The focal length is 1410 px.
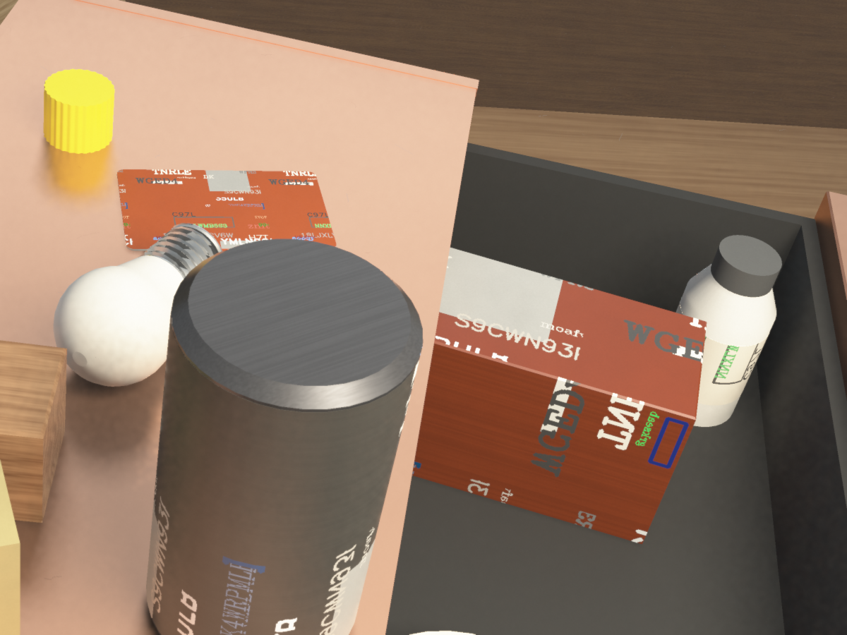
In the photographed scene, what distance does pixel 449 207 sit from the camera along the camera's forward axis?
62.4 centimetres

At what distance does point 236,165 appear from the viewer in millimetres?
618

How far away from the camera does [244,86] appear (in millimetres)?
668

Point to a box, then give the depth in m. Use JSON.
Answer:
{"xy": [557, 396], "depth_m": 0.589}

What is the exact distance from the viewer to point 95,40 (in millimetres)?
674

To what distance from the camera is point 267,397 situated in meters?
0.344

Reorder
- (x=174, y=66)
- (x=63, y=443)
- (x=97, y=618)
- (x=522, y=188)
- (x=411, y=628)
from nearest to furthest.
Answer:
1. (x=97, y=618)
2. (x=63, y=443)
3. (x=411, y=628)
4. (x=174, y=66)
5. (x=522, y=188)

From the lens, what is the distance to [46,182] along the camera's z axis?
58.5cm

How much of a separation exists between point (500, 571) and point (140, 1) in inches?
97.19

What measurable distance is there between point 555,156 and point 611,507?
500 millimetres

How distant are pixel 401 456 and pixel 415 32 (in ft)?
8.422

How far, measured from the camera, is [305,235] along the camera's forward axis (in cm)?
58.9

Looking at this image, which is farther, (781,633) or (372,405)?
(781,633)

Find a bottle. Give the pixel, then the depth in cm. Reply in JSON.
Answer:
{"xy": [731, 320], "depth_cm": 65.7}

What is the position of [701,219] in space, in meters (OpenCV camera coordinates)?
(0.142, -0.050, 0.721)

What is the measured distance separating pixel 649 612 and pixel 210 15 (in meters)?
2.458

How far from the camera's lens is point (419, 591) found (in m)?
0.588

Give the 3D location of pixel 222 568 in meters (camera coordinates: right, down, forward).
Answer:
(-0.055, 0.069, 0.386)

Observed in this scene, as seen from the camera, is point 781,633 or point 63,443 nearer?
point 63,443
